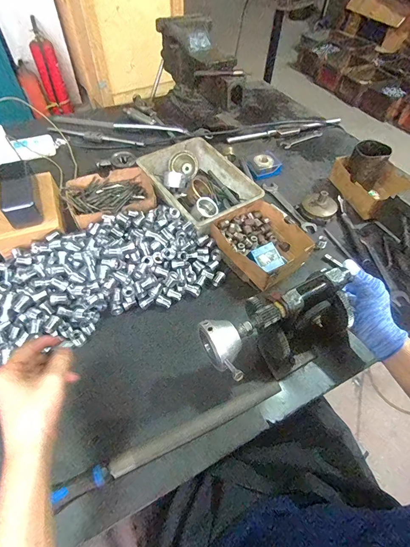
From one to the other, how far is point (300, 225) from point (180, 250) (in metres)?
0.279

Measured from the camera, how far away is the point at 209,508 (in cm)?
44.5

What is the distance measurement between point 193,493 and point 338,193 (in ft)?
2.270

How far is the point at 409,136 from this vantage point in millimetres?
2107

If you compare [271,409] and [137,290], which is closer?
[271,409]

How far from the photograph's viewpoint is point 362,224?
2.141 feet

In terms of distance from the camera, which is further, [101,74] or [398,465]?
[101,74]

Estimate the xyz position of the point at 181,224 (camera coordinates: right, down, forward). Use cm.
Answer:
(-4.7, -9.6, 58.7)

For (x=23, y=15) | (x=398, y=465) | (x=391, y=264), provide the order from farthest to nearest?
1. (x=23, y=15)
2. (x=398, y=465)
3. (x=391, y=264)

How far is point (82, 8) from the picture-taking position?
5.137 ft

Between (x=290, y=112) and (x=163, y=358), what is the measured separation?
0.901 m

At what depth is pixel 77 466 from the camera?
365 mm

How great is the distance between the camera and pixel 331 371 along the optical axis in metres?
0.462

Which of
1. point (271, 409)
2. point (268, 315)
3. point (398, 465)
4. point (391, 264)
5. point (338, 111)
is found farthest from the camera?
point (338, 111)

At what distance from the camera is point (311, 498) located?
42.5 cm

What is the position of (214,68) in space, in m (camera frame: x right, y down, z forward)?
(0.026, -0.556, 0.809)

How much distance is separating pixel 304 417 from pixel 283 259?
0.918ft

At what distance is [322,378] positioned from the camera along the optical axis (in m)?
0.459

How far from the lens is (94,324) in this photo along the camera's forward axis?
1.591 feet

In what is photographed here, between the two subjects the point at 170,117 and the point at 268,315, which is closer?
the point at 268,315

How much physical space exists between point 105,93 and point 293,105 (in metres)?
1.391

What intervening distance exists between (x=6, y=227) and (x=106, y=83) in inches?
68.22

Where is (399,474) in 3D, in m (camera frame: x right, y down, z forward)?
(0.573, 0.592, 0.880)
